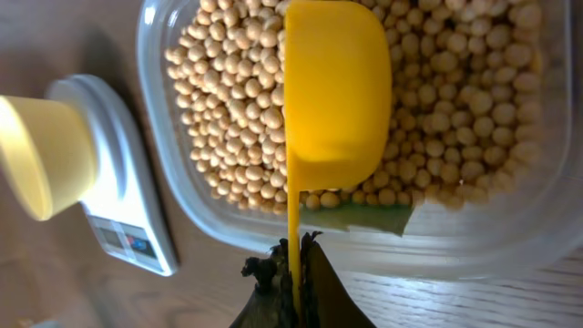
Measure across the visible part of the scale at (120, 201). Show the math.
True size ≈ 21.9 cm
Edges: (79, 74), (143, 268)
Size in the image = sqrt((143 - 79)^2 + (268 - 74)^2) = 204 px
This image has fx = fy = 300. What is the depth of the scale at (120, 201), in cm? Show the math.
Depth = focal length * true size / size in the image = 300 * 21.9 / 204 = 32.2 cm
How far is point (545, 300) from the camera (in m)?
0.132
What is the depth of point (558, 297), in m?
0.129
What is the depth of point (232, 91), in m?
0.130
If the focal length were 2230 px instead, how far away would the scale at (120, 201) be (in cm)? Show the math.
Depth = focal length * true size / size in the image = 2230 * 21.9 / 204 = 239.4 cm
